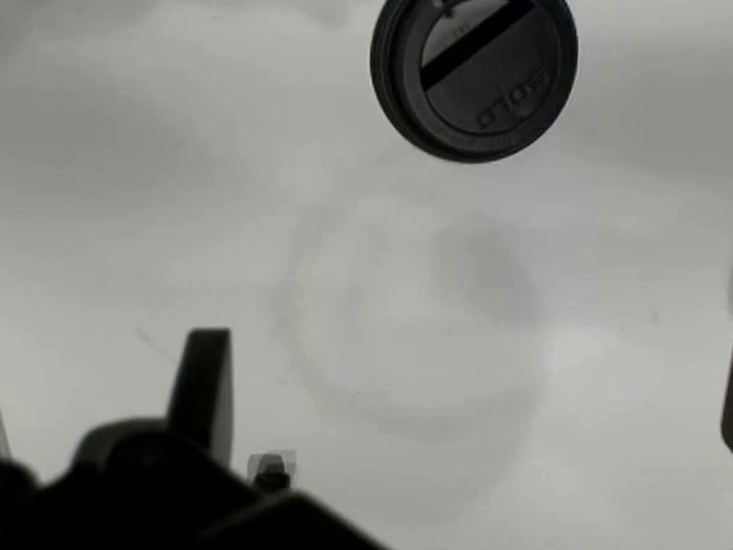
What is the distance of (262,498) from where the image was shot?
0.334ft

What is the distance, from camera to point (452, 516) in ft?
1.36

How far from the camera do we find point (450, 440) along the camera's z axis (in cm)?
40.2

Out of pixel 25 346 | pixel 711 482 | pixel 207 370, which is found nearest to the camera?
pixel 207 370

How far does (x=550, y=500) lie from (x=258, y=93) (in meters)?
0.22

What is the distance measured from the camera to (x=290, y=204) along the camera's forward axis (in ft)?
1.16

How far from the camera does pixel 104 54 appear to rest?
32.3cm

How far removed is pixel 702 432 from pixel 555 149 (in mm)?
153

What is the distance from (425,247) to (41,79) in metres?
0.16

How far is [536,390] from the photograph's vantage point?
1.324 feet

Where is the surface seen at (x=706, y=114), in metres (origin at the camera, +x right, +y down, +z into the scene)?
(0.137, -0.065, 0.382)

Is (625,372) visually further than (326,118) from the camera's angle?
Yes

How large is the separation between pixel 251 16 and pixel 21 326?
14.6 centimetres

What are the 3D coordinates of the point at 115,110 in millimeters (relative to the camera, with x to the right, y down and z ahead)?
(-92, -60, 330)

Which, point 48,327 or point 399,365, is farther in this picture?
point 399,365

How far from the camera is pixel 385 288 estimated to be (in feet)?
1.23

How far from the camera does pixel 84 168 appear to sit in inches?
13.11

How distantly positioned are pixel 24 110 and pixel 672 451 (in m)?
0.31

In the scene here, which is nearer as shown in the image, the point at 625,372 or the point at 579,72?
the point at 579,72

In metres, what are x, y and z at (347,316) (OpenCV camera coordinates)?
(-0.008, 0.017, 0.374)

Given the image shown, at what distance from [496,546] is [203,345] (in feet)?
1.02

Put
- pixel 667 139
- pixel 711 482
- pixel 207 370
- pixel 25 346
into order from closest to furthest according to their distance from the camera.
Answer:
pixel 207 370
pixel 25 346
pixel 667 139
pixel 711 482

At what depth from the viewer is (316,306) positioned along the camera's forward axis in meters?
0.37
